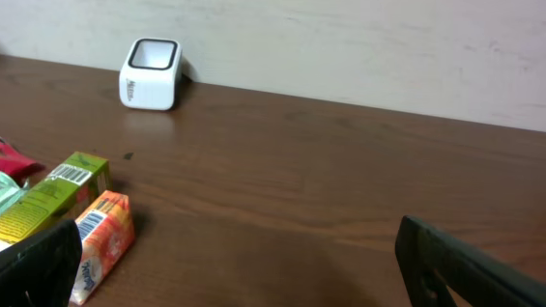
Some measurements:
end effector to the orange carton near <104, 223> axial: 11.6 cm
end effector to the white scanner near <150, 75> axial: 40.5 cm
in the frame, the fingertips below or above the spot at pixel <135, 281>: above
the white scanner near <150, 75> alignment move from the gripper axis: 13.2 cm left; 5.1 cm down
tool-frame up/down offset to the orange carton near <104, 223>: 9.2 cm down
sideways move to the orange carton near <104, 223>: 10.0 cm left
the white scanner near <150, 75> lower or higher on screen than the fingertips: higher
